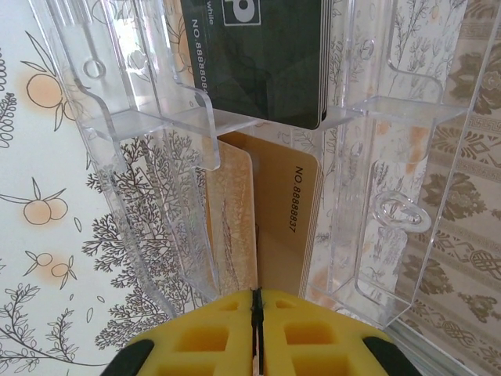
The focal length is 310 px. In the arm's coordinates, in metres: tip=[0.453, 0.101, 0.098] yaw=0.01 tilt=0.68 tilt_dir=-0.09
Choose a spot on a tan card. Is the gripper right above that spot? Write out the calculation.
Tan card: at (233, 220)
Where the gripper would land: (149, 199)
Gap right in the image: about 0.019 m
Gap up in the image: about 0.003 m
Image right, in the arm's axes = (cos(yaw), sin(yaw)) = (cos(0.01), sin(0.01)) = (1.000, 0.010)
Image up, in the arm's axes = (-sin(yaw), cos(yaw)) = (-0.010, 1.000)
Move = gap right * image right + gap up * image up = 0.019 * (1.000, 0.010) + 0.003 * (-0.010, 1.000) = (0.019, 0.003) m
New position = tip + move = (0.453, 0.101) + (0.019, 0.003) = (0.472, 0.104) m
Distance to move = sqrt(0.019^2 + 0.003^2) = 0.019 m
Lined up (within 0.02 m)? 0.019 < 0.02, so yes
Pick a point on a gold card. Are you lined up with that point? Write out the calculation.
Gold card: at (290, 227)
Where the gripper would land: (149, 199)
Gap right in the image: about 0.029 m
Gap up in the image: about 0.007 m, ignoring height (the point only appears below the landing spot because of the viewpoint)
Image right, in the arm's axes = (cos(yaw), sin(yaw)) = (cos(0.01), sin(0.01)) = (1.000, 0.010)
Image up, in the arm's axes = (-sin(yaw), cos(yaw)) = (-0.010, 1.000)
Move = gap right * image right + gap up * image up = 0.029 * (1.000, 0.010) + 0.007 * (-0.010, 1.000) = (0.029, 0.007) m
New position = tip + move = (0.453, 0.101) + (0.029, 0.007) = (0.482, 0.108) m
Distance to move = sqrt(0.029^2 + 0.007^2) = 0.030 m
Lined up (within 0.02 m)? 0.030 >= 0.02, so no
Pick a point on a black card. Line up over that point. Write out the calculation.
Black card: at (257, 63)
Where the gripper would land: (149, 199)
Gap right in the image: about 0.021 m
Gap up in the image: about 0.065 m
Image right, in the arm's axes = (cos(yaw), sin(yaw)) = (cos(0.01), sin(0.01)) = (1.000, 0.010)
Image up, in the arm's axes = (-sin(yaw), cos(yaw)) = (-0.010, 1.000)
Move = gap right * image right + gap up * image up = 0.021 * (1.000, 0.010) + 0.065 * (-0.010, 1.000) = (0.020, 0.065) m
New position = tip + move = (0.453, 0.101) + (0.020, 0.065) = (0.473, 0.166) m
Distance to move = sqrt(0.020^2 + 0.065^2) = 0.068 m
Lined up already (within 0.02 m)? 0.068 >= 0.02, so no
